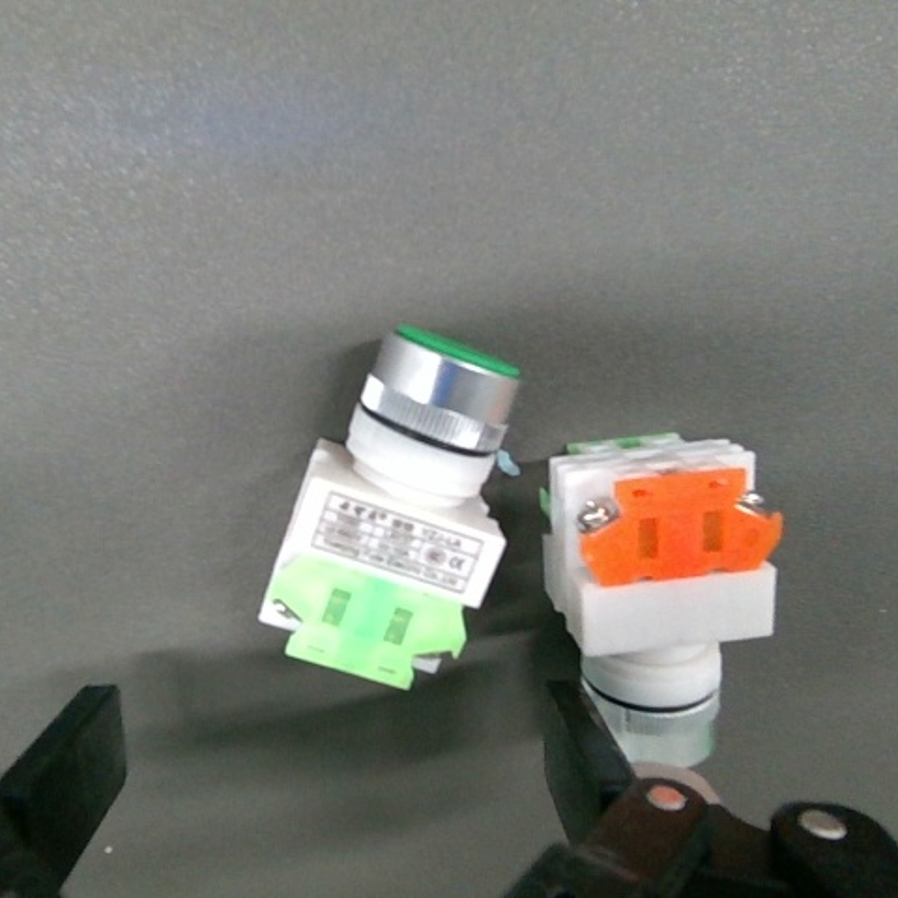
| fingertips nearer the orange-block switch or the green block located at <365, 625> | the green block |
